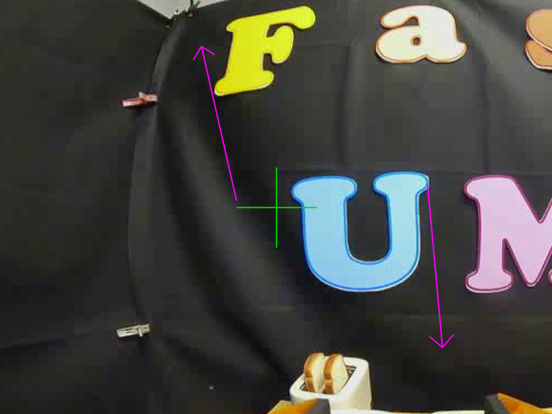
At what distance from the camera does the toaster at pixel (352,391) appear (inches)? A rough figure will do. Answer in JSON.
{"value_in": 23}
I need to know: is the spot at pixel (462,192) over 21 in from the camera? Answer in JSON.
{"value": true}
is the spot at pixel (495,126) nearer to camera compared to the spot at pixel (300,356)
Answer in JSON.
{"value": true}
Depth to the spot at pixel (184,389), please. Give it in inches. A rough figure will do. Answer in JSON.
{"value_in": 35}
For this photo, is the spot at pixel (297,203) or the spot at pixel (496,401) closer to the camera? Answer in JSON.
{"value": "spot at pixel (496,401)"}
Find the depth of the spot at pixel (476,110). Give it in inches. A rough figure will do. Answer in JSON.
{"value_in": 28}
